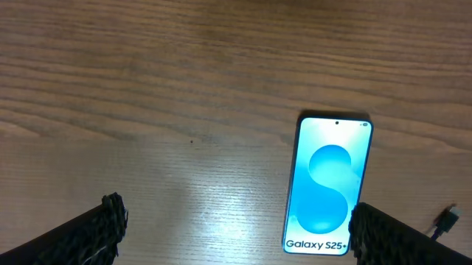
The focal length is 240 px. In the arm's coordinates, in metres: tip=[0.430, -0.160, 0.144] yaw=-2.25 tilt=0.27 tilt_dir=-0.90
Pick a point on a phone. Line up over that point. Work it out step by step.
Phone: pixel (333, 139)
Where the gripper would land: (228, 136)
Offset right in the picture ≈ 0.105 m
Offset up in the picture ≈ -0.001 m
Picture right, in the arm's axes = (cos(yaw), sin(yaw)) = (cos(-2.25), sin(-2.25)) = (-0.628, -0.778)
Picture up, in the arm's axes = (-sin(yaw), cos(yaw)) = (0.778, -0.628)
Move = offset right × picture right + offset up × picture up = 0.105 × (-0.628, -0.778) + (-0.001) × (0.778, -0.628) = (-0.067, -0.081) m
Target = tip + move = (0.430, -0.160) + (-0.067, -0.081) = (0.363, -0.241) m
Length of the move = √((-0.067)² + (-0.081)²) = 0.105 m
Already lined up (within 0.02 m)? 0.105 ≥ 0.02, so no
